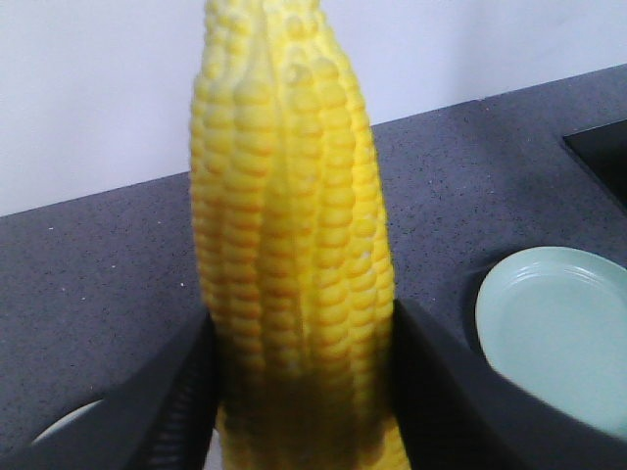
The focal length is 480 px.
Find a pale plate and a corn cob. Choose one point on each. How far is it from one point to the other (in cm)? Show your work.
Pale plate: pixel (552, 303), depth ≈ 45.7 cm
Corn cob: pixel (290, 235), depth ≈ 9.1 cm
Difference across the image ≈ 24.8 cm
Depth difference = 45.7 - 9.1 = 36.6 cm
Distance = √(difference across the image² + depth difference²) = √(24.8² + 36.6²) = 44.2 cm
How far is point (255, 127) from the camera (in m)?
0.087
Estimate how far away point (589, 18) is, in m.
0.600
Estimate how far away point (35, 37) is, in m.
0.393
